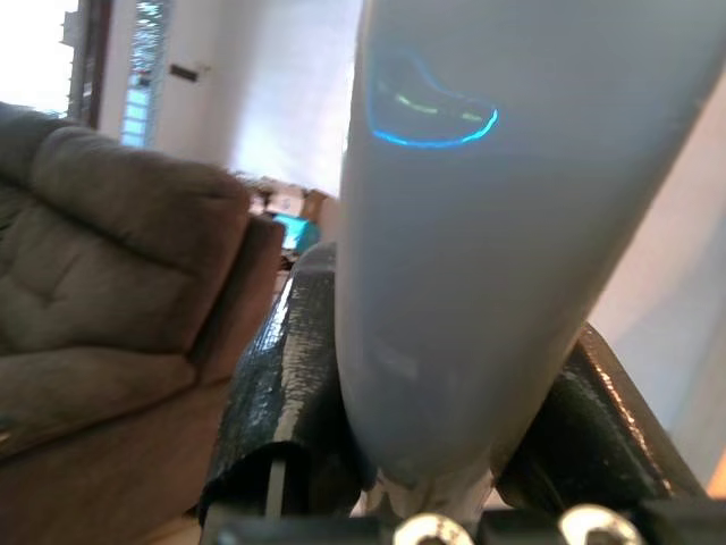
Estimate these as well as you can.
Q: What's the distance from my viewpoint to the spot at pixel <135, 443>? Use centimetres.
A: 82.8
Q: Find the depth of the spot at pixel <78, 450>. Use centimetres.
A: 78.5
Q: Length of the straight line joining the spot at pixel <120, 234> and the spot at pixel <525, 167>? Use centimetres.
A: 92.2
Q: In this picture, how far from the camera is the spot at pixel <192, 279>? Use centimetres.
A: 84.3
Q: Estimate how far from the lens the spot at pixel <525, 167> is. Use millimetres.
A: 59
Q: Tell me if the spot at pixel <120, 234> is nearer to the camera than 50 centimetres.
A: No
